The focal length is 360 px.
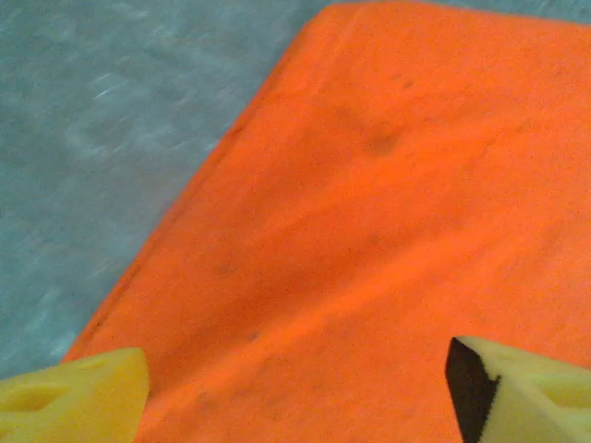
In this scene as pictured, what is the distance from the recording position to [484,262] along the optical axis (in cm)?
17.8

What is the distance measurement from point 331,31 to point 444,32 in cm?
5.7

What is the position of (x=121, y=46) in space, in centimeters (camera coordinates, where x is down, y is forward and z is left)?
(-7.9, 16.2, 7.6)

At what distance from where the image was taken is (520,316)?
0.591 feet

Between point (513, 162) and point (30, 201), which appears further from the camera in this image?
point (513, 162)

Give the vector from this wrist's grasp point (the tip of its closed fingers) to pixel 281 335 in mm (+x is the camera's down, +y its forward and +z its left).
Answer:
(17, 73, 6)

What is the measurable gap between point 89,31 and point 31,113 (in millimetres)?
44

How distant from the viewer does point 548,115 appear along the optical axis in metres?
0.184

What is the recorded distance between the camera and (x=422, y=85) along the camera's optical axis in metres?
0.176

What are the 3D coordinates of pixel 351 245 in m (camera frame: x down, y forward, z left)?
(0.011, 0.171, -0.028)

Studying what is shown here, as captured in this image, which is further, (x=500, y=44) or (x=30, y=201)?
(x=500, y=44)

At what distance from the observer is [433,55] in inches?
6.99

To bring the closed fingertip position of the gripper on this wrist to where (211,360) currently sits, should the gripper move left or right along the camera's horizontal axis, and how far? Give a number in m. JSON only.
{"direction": "left", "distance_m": 0.037}

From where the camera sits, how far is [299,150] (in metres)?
0.169

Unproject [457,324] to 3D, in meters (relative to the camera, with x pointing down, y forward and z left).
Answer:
(0.050, 0.176, -0.081)

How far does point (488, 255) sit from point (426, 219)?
3.7 cm

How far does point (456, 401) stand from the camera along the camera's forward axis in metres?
0.089

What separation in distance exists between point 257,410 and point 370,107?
0.151 m

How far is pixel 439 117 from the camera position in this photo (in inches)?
6.97

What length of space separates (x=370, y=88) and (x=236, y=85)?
0.063 m

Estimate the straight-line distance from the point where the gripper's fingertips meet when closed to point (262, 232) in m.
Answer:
0.080

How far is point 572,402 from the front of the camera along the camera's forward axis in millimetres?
65

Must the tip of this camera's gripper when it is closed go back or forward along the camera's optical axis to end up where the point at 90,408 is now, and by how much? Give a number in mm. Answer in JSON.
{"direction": "back", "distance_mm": 23}

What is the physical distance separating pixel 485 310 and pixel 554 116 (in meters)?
0.106
